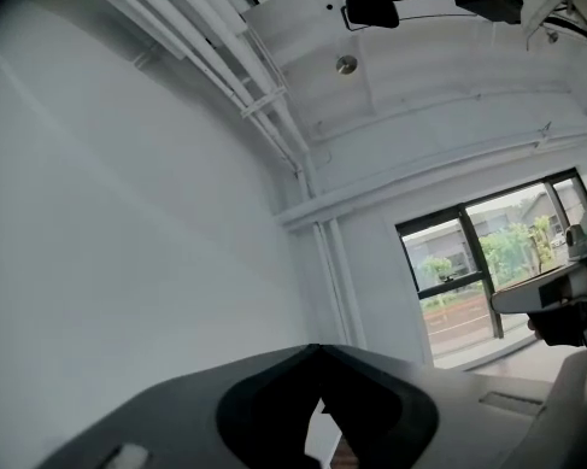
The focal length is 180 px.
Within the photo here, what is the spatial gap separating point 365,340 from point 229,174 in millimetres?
1919

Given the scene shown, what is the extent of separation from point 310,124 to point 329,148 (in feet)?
1.30

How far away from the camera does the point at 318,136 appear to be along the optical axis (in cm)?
221.3

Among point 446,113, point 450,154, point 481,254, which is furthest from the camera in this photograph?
point 446,113

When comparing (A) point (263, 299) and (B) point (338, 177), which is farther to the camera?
(B) point (338, 177)

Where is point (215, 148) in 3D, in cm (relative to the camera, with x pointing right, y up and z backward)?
(-60.7, 66.6, -133.2)

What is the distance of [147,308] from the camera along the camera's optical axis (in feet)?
1.89

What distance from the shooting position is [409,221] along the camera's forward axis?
1.78 metres

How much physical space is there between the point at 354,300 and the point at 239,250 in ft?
3.67

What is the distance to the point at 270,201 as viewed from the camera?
1888mm

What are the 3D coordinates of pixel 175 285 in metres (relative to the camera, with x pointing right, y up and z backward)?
(-0.527, -0.209, -0.723)

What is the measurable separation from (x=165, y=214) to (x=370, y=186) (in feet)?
4.74

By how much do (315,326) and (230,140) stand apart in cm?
199.3

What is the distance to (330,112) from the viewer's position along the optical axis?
2104 mm

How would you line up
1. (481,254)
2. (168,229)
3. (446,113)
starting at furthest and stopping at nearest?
(446,113), (481,254), (168,229)

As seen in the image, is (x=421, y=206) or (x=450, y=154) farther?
(x=421, y=206)

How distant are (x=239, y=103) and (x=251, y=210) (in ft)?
2.88

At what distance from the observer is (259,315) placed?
112.2 centimetres

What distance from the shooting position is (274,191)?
2.05m

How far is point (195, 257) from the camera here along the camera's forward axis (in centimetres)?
87.9

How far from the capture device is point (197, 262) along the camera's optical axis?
0.87 metres

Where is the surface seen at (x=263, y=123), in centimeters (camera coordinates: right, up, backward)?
(-28.0, 98.8, -152.8)
